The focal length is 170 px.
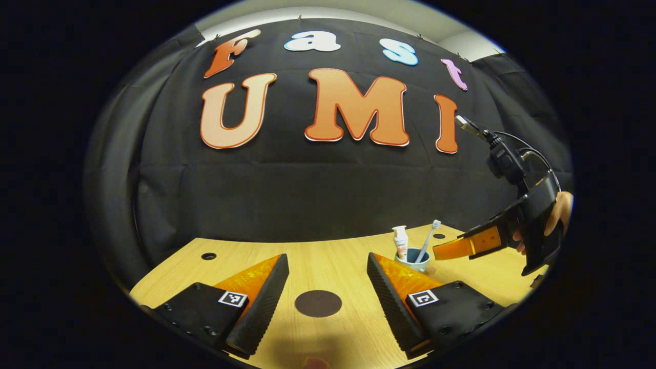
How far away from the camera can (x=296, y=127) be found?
1.661 feet

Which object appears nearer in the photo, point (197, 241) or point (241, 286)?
point (241, 286)

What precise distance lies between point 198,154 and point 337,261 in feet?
2.169

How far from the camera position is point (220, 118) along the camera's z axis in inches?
17.54

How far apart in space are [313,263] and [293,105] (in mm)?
594

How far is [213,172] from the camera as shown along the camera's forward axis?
0.485 metres

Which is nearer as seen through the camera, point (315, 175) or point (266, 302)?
point (266, 302)

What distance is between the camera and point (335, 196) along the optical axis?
592mm

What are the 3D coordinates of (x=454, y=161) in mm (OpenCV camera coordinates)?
(671, -165, 673)

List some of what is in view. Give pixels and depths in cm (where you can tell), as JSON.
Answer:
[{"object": "cup", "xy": [413, 258]}, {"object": "coaster", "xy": [318, 303], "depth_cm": 27.8}]

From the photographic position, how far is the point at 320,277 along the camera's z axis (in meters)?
0.392

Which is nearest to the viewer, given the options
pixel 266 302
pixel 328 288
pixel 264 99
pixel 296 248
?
pixel 266 302

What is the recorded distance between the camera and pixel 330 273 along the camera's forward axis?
0.412m

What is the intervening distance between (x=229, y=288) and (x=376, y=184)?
0.603 metres

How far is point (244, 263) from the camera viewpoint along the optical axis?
1.366 ft

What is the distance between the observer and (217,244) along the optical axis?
1.668 ft

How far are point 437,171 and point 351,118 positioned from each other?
0.509 metres

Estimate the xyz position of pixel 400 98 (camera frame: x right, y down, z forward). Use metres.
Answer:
(0.297, -0.422, 0.531)
